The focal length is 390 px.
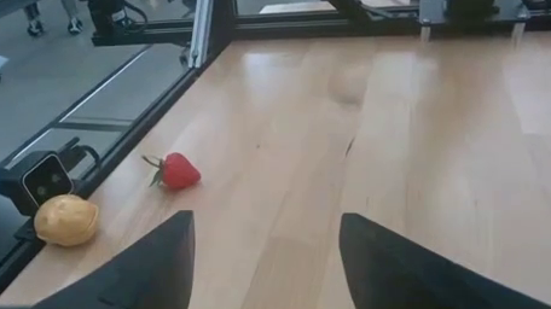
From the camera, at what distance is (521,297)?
6.8 centimetres

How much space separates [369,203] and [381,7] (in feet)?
1.45

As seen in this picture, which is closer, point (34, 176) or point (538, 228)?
point (538, 228)

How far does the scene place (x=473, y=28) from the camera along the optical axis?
57.4 centimetres

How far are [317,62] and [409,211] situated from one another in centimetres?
31.5

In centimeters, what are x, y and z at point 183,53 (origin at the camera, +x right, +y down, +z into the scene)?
(-15.4, -16.6, 64.3)

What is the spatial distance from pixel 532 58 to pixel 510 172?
0.23 metres

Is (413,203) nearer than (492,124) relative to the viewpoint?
Yes

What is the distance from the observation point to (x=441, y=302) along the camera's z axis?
67 mm

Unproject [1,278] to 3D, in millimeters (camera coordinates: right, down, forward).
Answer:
(-220, 99, 284)

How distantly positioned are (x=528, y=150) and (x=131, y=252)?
0.38 m

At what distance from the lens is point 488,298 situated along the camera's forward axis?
0.07 meters

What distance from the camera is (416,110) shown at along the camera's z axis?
0.43 metres

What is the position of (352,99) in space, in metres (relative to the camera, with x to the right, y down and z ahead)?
(0.086, -0.063, 0.469)

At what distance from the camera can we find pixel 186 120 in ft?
1.55

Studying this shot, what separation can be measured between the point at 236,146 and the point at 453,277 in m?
0.35

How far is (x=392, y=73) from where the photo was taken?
51.2cm

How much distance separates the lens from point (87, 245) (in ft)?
1.02

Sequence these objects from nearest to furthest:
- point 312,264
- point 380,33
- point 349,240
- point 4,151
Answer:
1. point 349,240
2. point 312,264
3. point 380,33
4. point 4,151

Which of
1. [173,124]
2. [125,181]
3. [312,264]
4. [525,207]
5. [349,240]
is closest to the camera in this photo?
[349,240]

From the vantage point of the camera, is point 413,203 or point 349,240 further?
point 413,203

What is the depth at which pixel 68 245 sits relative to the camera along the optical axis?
302 mm

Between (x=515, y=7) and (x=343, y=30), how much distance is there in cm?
22.0
